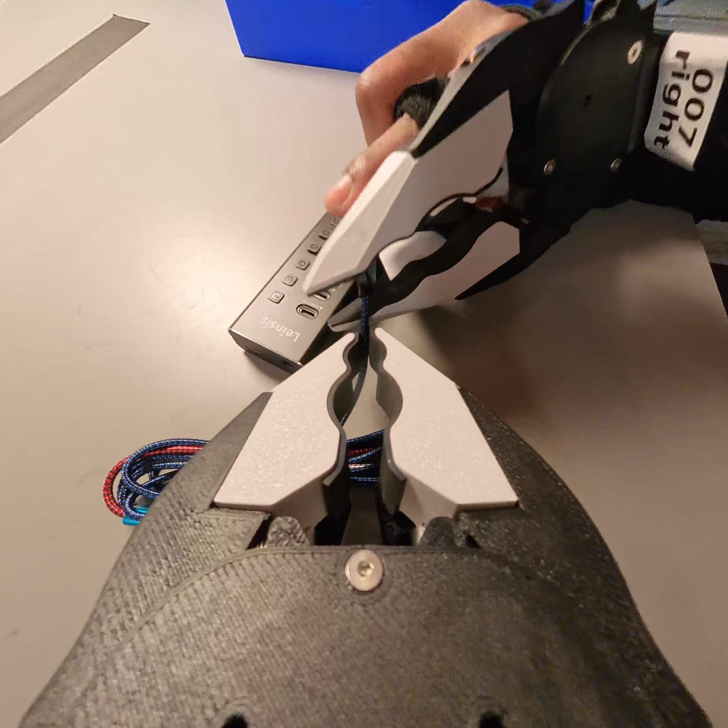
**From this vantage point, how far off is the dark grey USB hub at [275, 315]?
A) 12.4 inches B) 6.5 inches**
B

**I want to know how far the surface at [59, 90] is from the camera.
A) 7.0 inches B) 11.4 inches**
B

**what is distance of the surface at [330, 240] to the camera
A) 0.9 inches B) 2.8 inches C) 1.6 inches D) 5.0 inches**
D

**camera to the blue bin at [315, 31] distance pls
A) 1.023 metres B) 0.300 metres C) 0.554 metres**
B

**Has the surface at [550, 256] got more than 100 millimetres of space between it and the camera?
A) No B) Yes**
B

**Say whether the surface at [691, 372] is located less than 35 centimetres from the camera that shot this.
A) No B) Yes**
B

